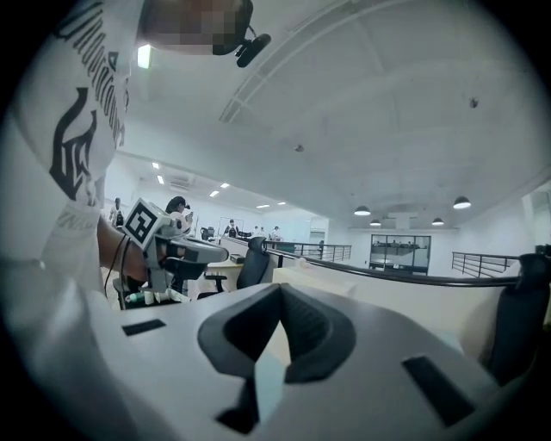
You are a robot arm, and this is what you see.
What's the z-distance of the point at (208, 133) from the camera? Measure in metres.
2.229 m.

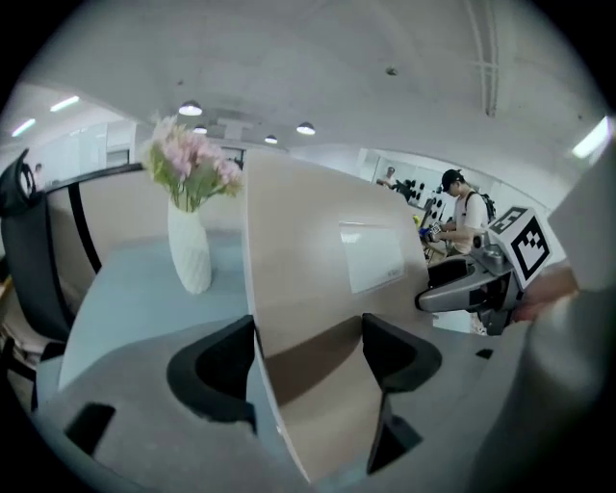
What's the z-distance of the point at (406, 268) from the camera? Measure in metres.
0.148 m.

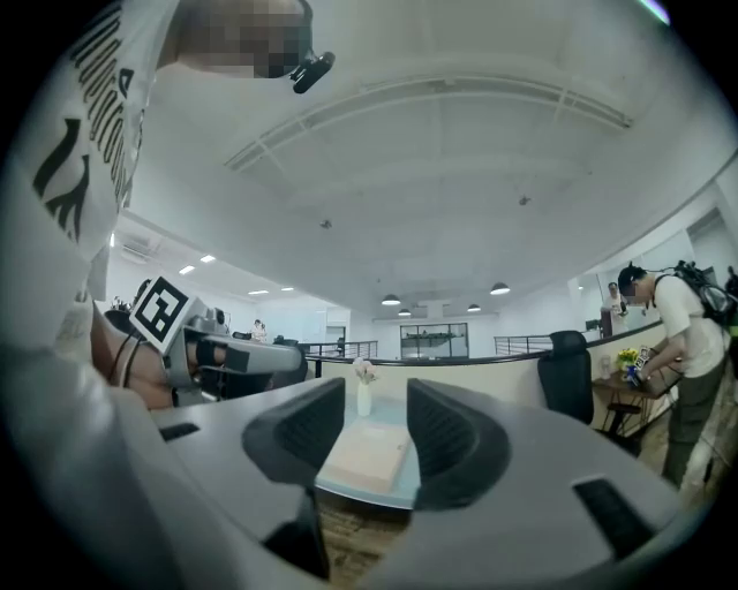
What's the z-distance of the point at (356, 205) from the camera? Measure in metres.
3.103 m.

